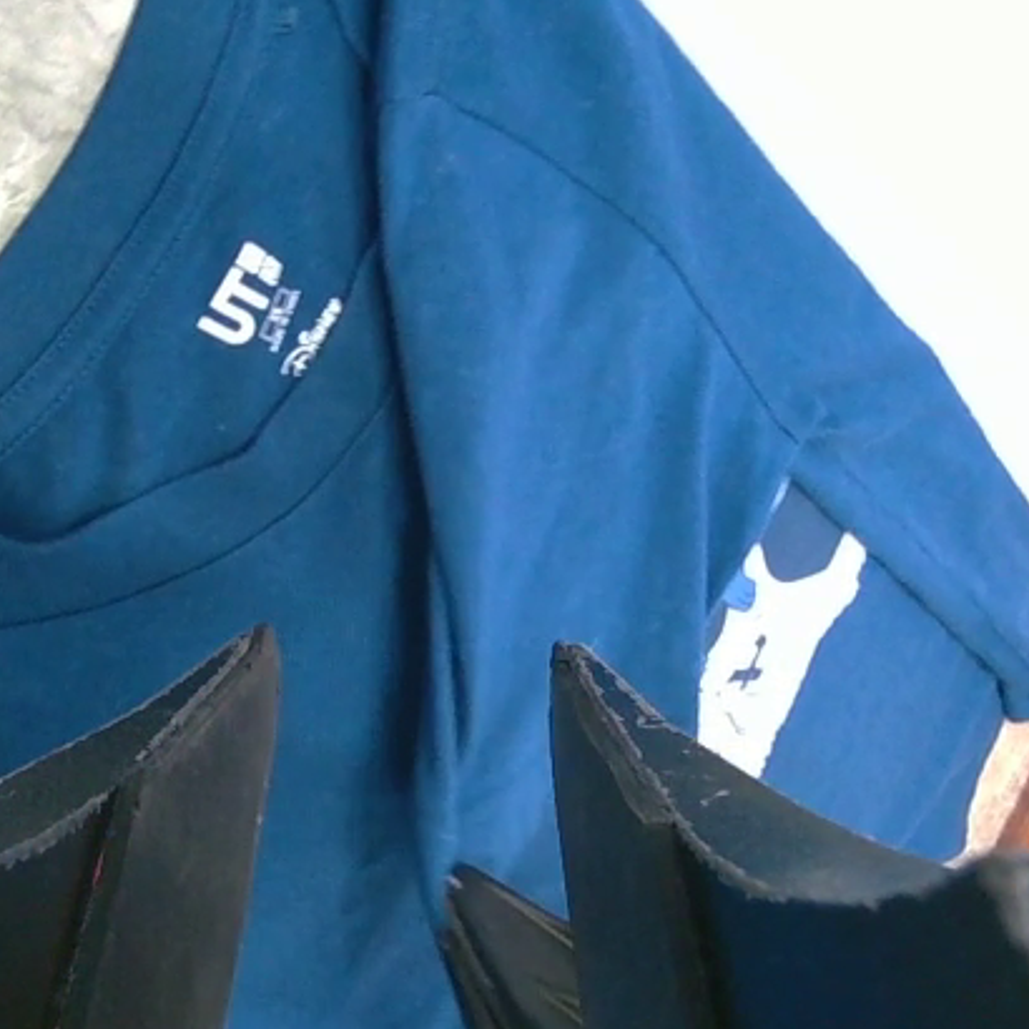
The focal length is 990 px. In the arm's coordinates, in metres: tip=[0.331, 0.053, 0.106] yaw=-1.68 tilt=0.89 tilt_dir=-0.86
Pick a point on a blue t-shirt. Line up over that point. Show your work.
Blue t-shirt: at (412, 337)
Spot straight below the gripper: (160, 533)
Gap right in the picture ≈ 0.062 m
Gap up in the picture ≈ 0.041 m
Picture right, in the arm's axes = (cos(yaw), sin(yaw)) = (cos(-1.68), sin(-1.68)) = (-0.109, -0.994)
Picture up, in the arm's axes = (-sin(yaw), cos(yaw)) = (0.994, -0.109)
Move = gap right × picture right + gap up × picture up = 0.062 × (-0.109, -0.994) + 0.041 × (0.994, -0.109) = (0.034, -0.066) m
Goal = tip + move = (0.331, 0.053) + (0.034, -0.066) = (0.365, -0.013) m
Length of the move = √(0.034² + (-0.066)²) = 0.074 m
Lined up already (within 0.02 m)? 0.074 ≥ 0.02, so no
